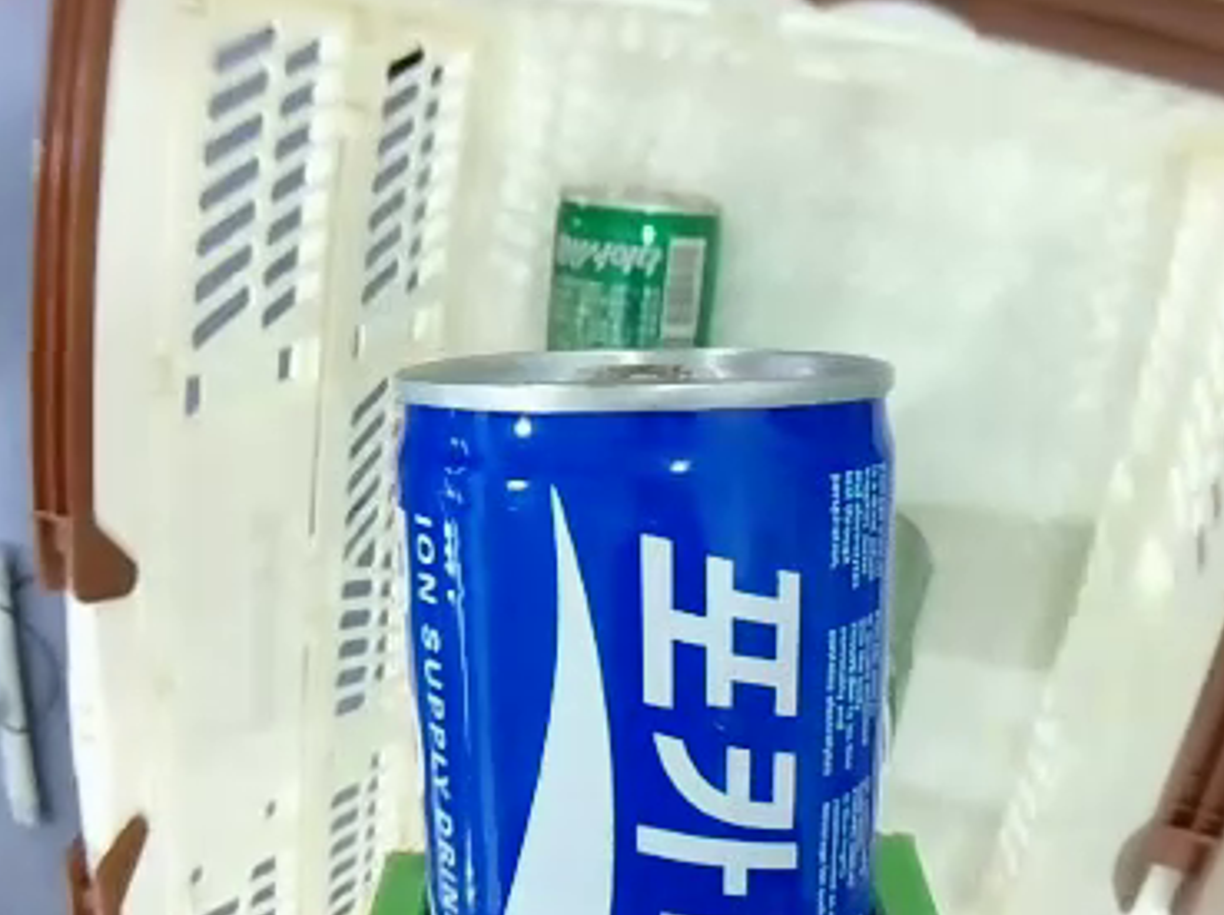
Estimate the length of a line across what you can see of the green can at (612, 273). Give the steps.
Real size ≈ 4.9 cm
Edge pixels: (553, 269), (715, 280)
Size in the image = √((715 − 553)² + (280 − 269)²) = 162 px
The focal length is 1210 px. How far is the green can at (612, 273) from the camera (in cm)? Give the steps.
Distance = focal length × real size ÷ size in the image = 1210 × 4.9 ÷ 162 = 36.6 cm
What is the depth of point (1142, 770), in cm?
22.3
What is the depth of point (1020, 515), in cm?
38.7
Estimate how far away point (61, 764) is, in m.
1.823
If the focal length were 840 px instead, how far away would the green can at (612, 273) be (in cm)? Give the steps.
Distance = focal length × real size ÷ size in the image = 840 × 4.9 ÷ 162 = 25.4 cm
